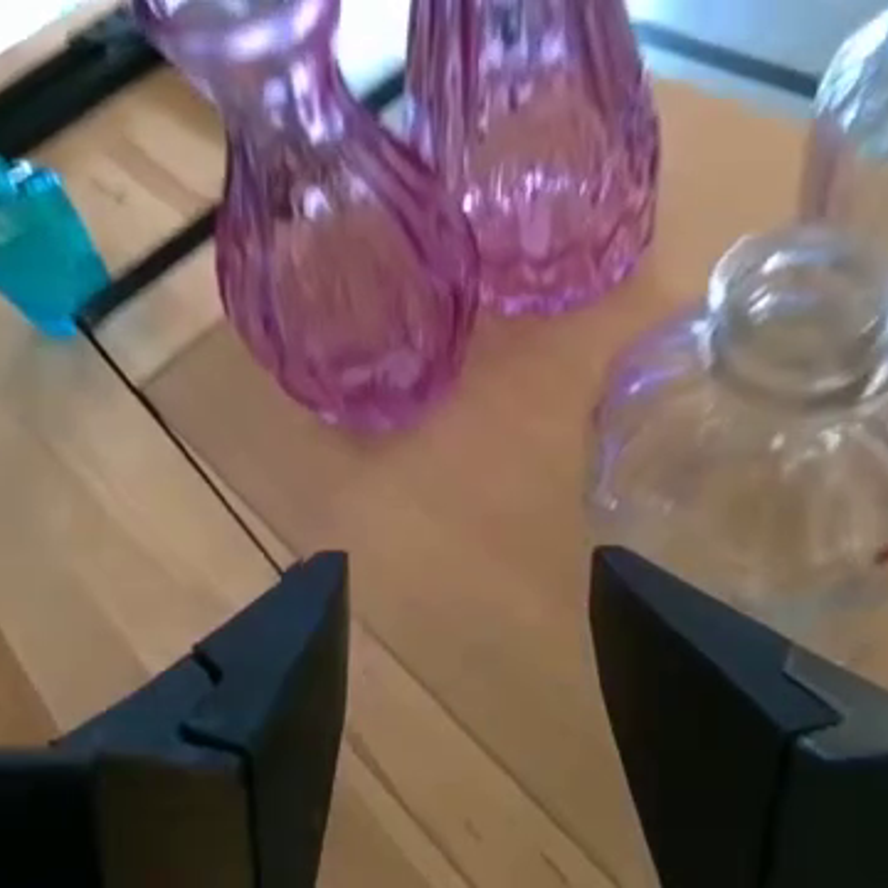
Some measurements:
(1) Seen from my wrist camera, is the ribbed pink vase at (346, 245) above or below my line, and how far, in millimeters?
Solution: 36mm up.
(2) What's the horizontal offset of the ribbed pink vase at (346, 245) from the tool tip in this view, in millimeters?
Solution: 21mm to the left.
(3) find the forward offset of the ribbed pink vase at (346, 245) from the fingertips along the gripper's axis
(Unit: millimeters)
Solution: 75mm.
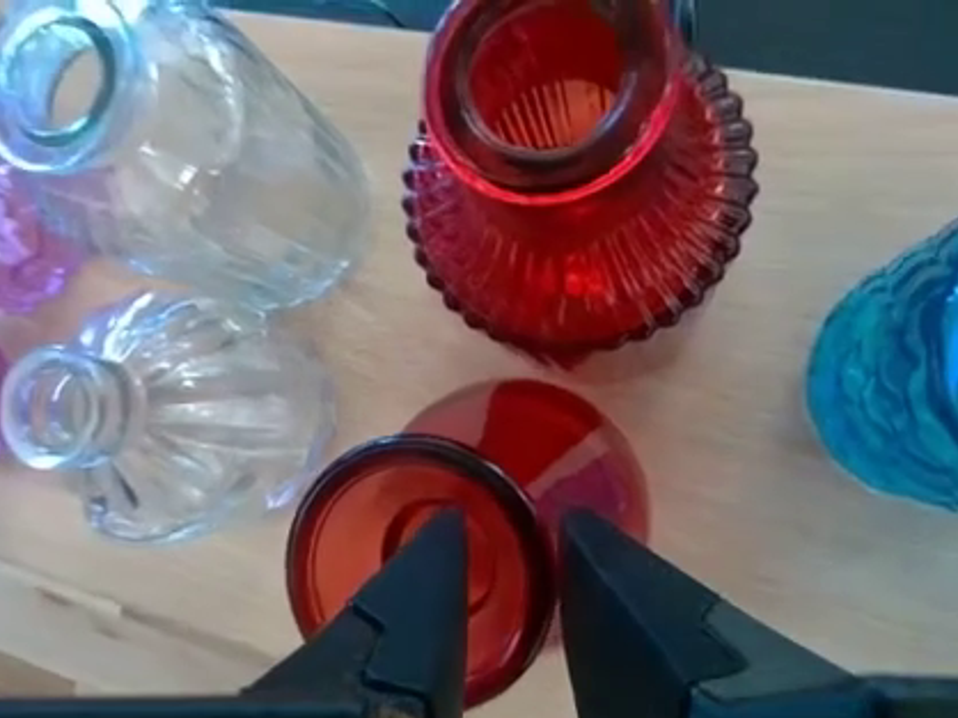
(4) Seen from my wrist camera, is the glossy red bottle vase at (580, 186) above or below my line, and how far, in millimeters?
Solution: 50mm up.
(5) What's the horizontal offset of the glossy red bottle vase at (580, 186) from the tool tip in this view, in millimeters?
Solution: 6mm to the right.
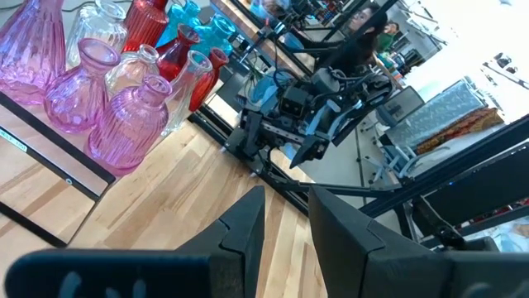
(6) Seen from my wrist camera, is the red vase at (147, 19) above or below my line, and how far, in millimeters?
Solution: 108mm up.
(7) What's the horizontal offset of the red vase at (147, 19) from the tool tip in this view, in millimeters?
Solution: 198mm to the left.
